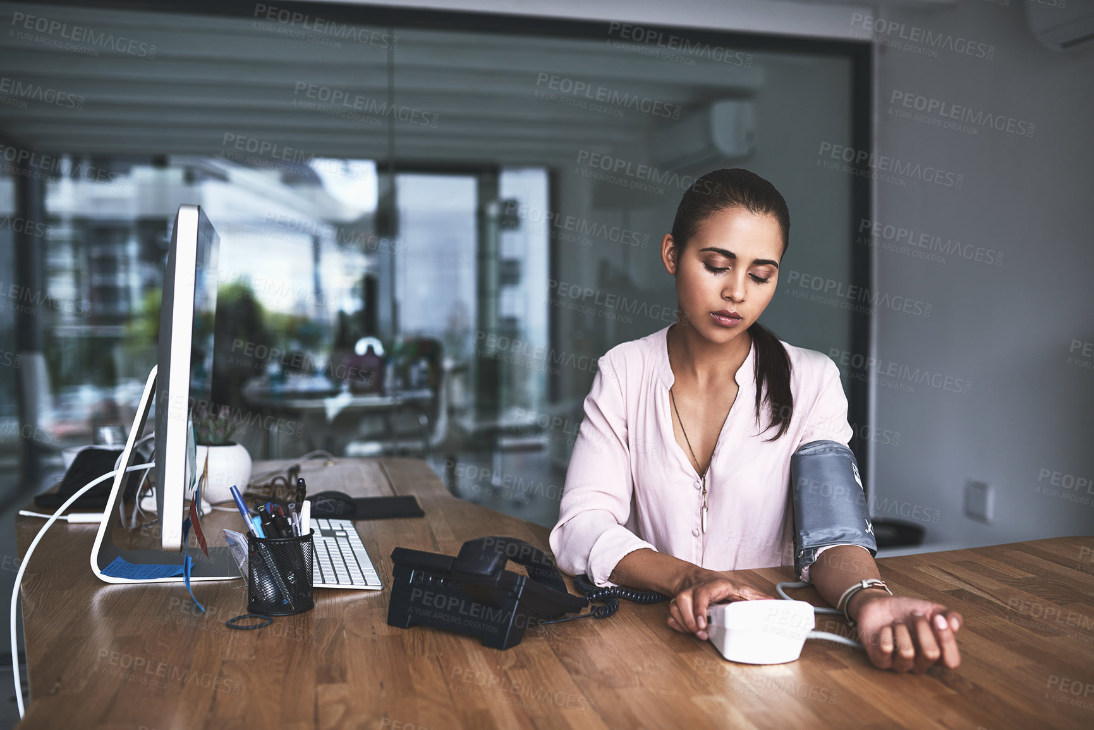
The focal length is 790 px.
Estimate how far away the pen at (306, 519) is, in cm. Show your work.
Opposite edges: (305, 499), (304, 535)
Real size across the view ≈ 5.2 cm
Apparent size = sqrt((305 - 304)^2 + (535 - 499)^2) = 36 px
Depth = focal length * real size / apparent size = 790 * 5.2 / 36 = 114.1 cm
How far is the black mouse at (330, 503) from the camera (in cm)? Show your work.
Opposite edges: (305, 500), (354, 502)
Real size across the view ≈ 10.7 cm
Apparent size = sqrt((354 - 305)^2 + (502 - 500)^2) = 49 px
Depth = focal length * real size / apparent size = 790 * 10.7 / 49 = 172.5 cm
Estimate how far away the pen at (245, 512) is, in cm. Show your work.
Opposite edges: (234, 485), (261, 538)
Real size across the view ≈ 8.7 cm
Apparent size = sqrt((261 - 234)^2 + (538 - 485)^2) = 59 px
Depth = focal length * real size / apparent size = 790 * 8.7 / 59 = 116.5 cm
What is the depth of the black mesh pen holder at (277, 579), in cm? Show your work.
Opposite edges: (280, 538), (280, 616)
Real size across the view ≈ 10.9 cm
Apparent size = 616 - 538 = 78 px
Depth = focal length * real size / apparent size = 790 * 10.9 / 78 = 110.4 cm
